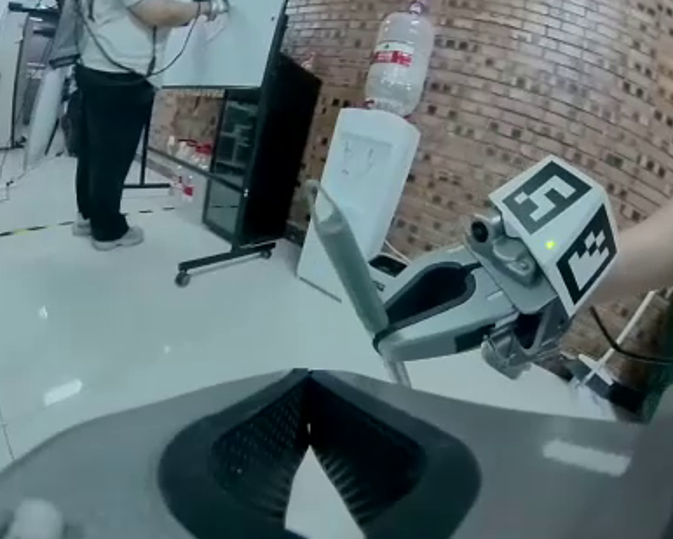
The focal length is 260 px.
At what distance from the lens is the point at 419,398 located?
0.088m

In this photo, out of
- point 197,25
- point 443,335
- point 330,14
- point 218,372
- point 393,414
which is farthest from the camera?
point 330,14

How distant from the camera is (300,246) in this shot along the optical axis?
1726 mm

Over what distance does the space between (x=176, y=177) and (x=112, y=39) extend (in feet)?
3.438

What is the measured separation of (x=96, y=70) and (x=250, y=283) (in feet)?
3.566

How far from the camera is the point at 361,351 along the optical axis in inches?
39.27

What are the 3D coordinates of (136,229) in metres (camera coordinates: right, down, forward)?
(-1.033, -0.194, 1.129)

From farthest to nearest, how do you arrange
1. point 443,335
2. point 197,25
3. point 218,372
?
point 197,25 → point 218,372 → point 443,335

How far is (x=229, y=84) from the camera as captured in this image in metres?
0.956

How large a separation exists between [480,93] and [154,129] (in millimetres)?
2365

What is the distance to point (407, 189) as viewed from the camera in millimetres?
1340

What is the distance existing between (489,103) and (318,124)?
3.097 ft

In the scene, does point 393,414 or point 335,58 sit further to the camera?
point 335,58

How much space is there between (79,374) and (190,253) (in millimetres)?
819

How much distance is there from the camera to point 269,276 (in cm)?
127.2

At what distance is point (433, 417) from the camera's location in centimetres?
7.5

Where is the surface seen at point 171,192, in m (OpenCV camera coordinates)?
(-1.160, -0.534, 1.592)

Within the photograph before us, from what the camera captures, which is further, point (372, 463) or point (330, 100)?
point (330, 100)

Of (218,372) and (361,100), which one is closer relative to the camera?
(218,372)

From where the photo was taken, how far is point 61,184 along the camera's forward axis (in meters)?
1.361

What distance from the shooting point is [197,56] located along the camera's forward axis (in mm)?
1018

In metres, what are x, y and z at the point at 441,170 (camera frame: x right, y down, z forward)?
(0.535, -0.485, 1.232)

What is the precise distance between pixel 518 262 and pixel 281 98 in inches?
52.99
